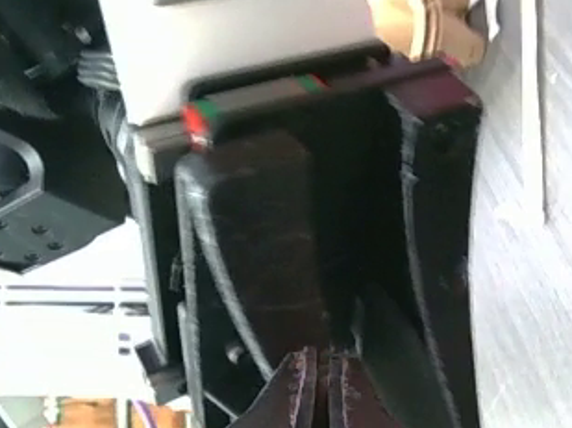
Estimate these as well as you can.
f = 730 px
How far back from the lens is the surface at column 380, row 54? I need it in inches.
6.5 in
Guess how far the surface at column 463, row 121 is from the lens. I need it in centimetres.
15.5 cm
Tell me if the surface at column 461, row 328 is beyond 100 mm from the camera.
yes
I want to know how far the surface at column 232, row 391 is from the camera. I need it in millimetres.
184 mm
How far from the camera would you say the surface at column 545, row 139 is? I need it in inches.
15.1 in
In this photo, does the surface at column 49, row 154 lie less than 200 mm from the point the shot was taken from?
no
